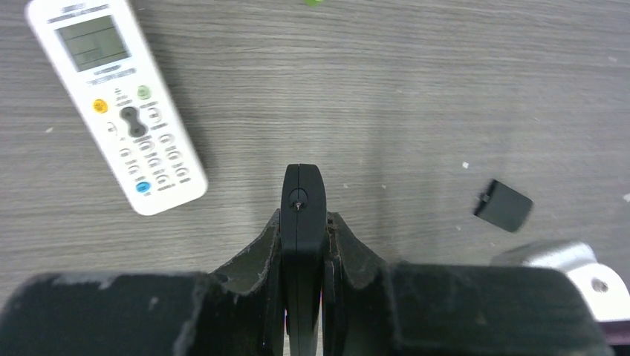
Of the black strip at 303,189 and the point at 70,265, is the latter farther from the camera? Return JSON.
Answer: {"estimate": true}
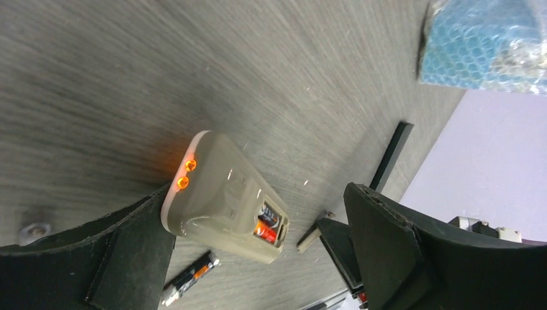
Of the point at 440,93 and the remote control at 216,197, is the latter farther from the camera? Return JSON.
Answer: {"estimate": false}
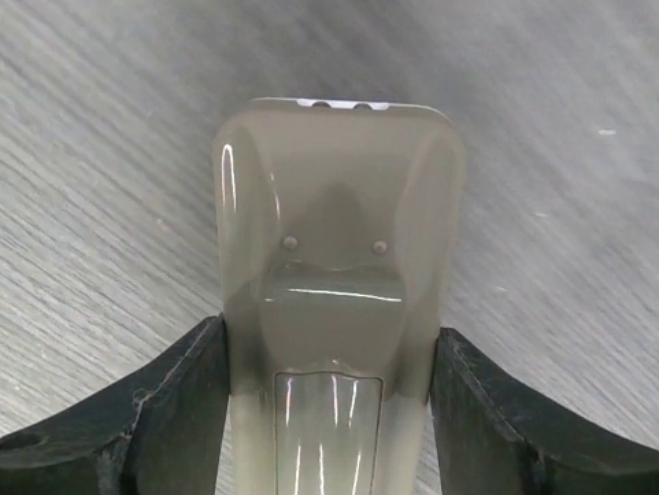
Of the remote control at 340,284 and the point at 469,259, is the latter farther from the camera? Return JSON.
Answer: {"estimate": true}
